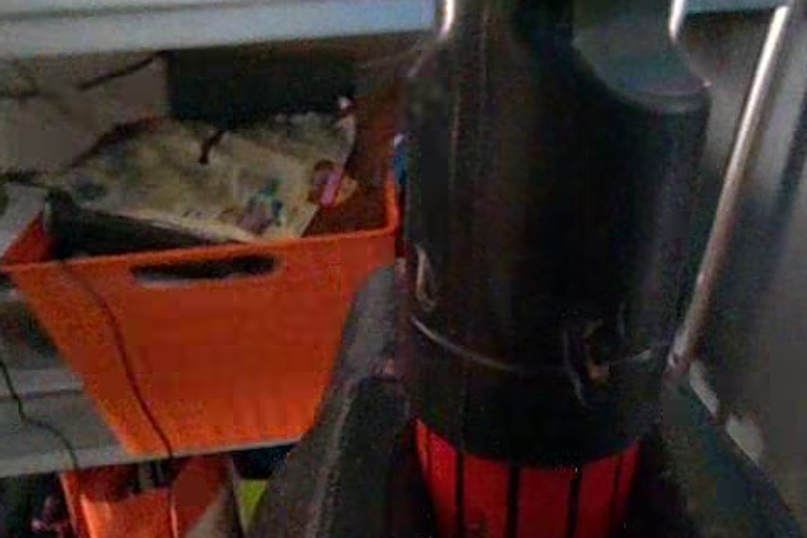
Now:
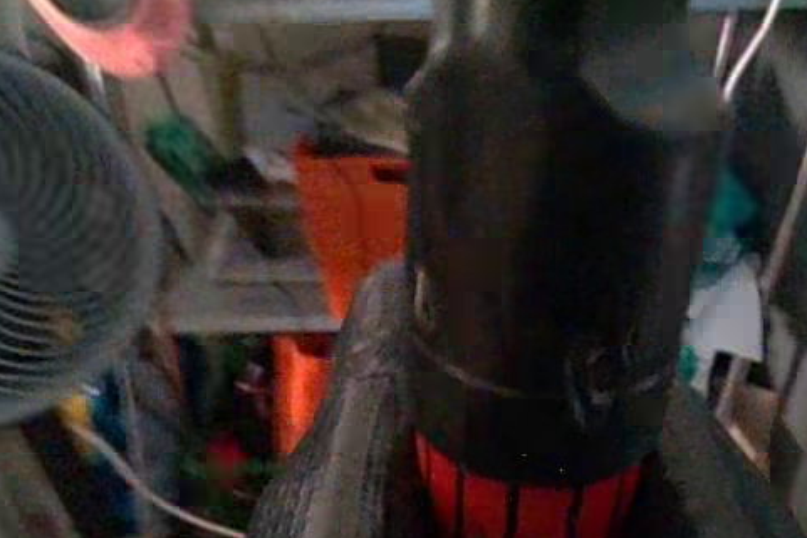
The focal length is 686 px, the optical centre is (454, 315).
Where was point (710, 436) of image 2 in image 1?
on the gripper
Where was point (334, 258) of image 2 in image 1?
[108, 382]
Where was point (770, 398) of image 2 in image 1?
hidden
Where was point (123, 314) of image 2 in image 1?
out of view
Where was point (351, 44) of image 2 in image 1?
[132, 60]
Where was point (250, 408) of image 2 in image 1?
out of view
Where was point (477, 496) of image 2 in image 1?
on the gripper
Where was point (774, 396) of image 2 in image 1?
hidden
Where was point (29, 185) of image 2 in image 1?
out of view
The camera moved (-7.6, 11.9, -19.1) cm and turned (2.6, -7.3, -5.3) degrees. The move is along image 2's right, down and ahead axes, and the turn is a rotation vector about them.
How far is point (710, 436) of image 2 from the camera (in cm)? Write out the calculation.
In image 1: it moves with the camera, so can't triangulate
Depth ~ 6.7 cm
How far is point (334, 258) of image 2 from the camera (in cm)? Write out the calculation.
In image 1: (108, 382)
Lens distortion: small
Without the rotation = (108, 382) rotated by (-2.6, 7.3, 5.3) degrees = (204, 382)
Disparity in x = 204 - 334 = -130 px
Pixels from centre = 204 - 454 = -250 px
Depth = (focal length * move right - pixels from centre * move ahead) / disparity = (686 * (-7.6) - (-250) * (-19.1)) / (-130) = (-5213.6 - 4775) / (-130) = -9988.6 / (-130) = 76.8 cm
